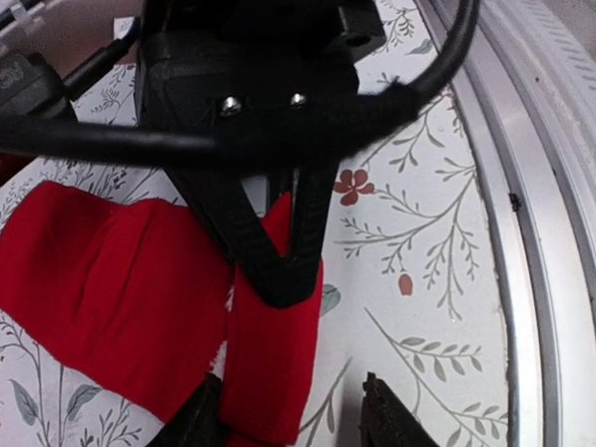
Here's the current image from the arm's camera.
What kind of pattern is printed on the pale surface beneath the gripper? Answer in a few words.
leafy branches and flowers
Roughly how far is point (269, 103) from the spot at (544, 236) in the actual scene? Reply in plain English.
The segment joining point (269, 103) and the spot at (544, 236) has a length of 0.121 m.
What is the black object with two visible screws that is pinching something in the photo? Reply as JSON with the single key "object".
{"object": "robot gripper"}
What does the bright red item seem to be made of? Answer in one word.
fabric
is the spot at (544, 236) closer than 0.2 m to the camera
yep
